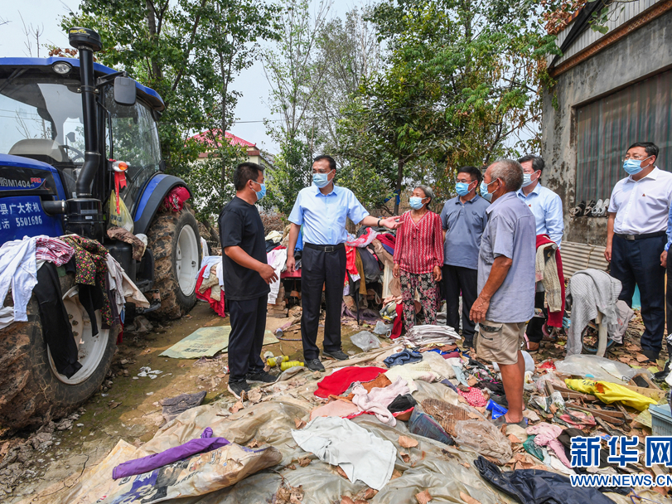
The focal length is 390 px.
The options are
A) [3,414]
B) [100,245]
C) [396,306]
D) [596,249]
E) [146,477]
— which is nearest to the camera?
[146,477]

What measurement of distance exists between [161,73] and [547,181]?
7801mm

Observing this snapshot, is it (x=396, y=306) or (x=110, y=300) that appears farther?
(x=396, y=306)

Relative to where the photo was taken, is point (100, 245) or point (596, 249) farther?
point (596, 249)

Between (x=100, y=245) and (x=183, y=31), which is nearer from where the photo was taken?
(x=100, y=245)

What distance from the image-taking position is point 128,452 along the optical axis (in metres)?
2.16

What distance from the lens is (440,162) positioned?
340 inches

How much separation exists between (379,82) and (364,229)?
399cm

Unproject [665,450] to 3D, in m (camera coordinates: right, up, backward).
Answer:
(1.91, -1.15, -2.32)

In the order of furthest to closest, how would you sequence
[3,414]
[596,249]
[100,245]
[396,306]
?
[596,249]
[396,306]
[100,245]
[3,414]

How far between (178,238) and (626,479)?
4.79m

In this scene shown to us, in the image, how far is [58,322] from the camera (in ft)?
8.72

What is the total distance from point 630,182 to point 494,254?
7.77ft

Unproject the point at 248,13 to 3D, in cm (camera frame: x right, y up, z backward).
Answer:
(-195, 533, -876)

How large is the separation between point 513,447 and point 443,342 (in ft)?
5.26

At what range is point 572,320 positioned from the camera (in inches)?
147

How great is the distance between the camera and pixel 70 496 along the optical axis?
1945 mm

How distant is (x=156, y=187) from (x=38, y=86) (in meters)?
1.45

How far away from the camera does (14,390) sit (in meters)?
2.39

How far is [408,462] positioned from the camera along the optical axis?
2130 millimetres

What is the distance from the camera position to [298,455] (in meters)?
2.17

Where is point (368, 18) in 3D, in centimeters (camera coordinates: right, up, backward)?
(128, 931, -1573)

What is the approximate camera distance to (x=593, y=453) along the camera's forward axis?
2389mm
